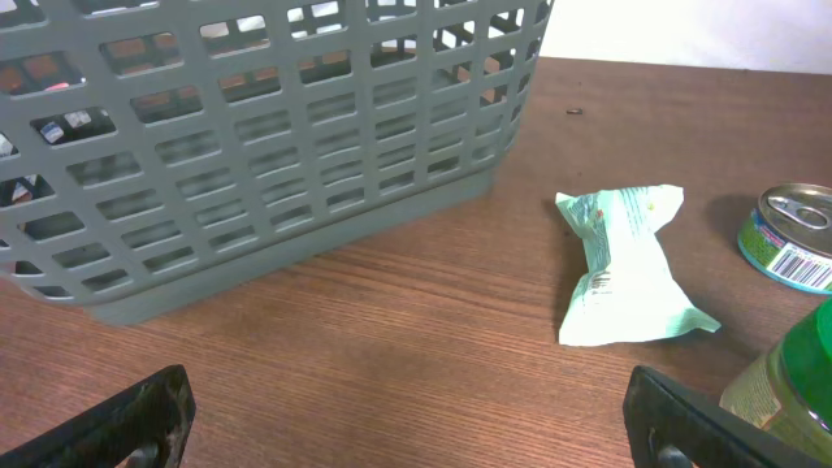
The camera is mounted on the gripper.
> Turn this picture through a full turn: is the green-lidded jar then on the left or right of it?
right
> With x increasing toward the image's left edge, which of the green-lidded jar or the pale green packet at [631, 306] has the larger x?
the pale green packet
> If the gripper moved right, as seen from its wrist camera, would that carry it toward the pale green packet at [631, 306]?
yes
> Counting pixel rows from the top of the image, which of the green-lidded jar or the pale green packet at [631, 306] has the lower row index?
the pale green packet
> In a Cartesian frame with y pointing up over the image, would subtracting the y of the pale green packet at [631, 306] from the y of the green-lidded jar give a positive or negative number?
negative
